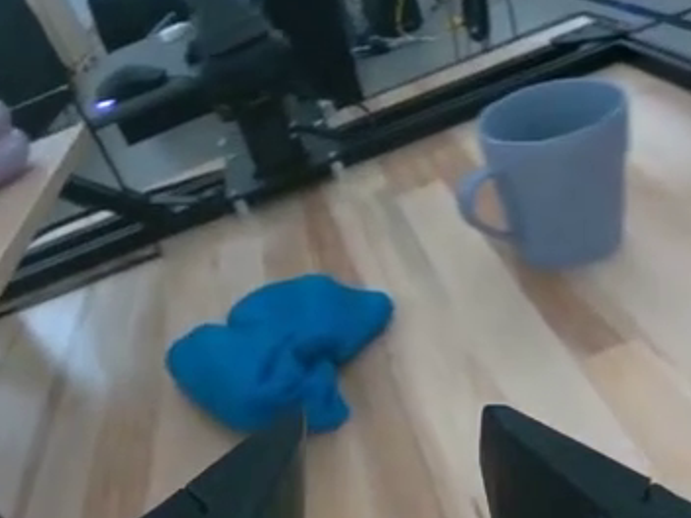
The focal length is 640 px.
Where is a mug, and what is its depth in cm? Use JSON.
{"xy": [550, 177], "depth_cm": 37.4}
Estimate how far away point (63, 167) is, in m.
0.494
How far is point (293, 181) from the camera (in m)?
0.659
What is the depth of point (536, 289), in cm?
41.5
